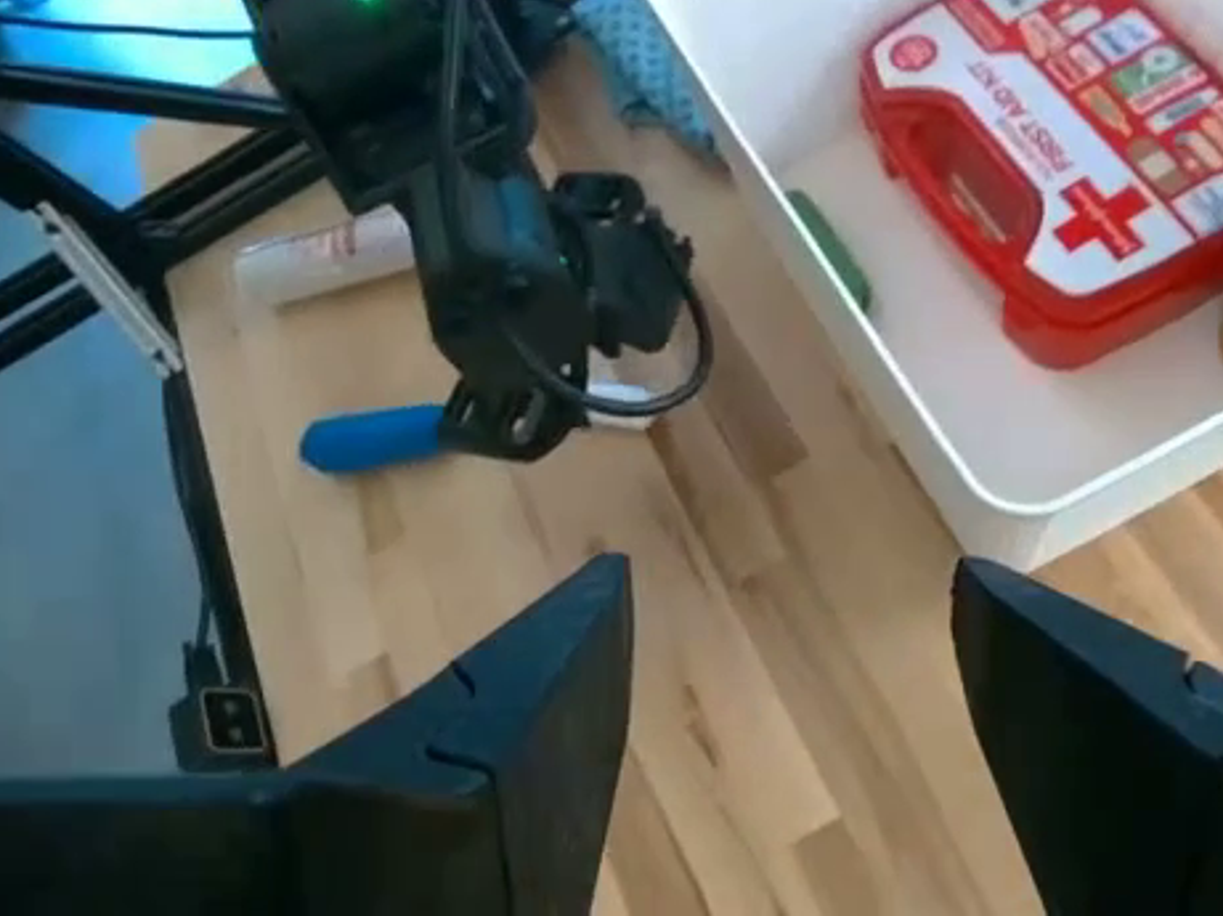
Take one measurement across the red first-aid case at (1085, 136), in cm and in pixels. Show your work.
Physical size ≈ 16.5 cm
Edges: (952, 235), (1196, 56)
Size in pixels = sqrt((1196 - 952)^2 + (235 - 56)^2) = 303 px
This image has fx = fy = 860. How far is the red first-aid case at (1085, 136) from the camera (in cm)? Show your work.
Distance = focal length * physical size / size in pixels = 860 * 16.5 / 303 = 46.8 cm
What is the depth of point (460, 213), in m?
0.302
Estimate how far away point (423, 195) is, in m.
0.311
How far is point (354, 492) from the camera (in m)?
0.623
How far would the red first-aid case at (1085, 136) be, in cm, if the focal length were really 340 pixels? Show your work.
Distance = focal length * physical size / size in pixels = 340 * 16.5 / 303 = 18.5 cm
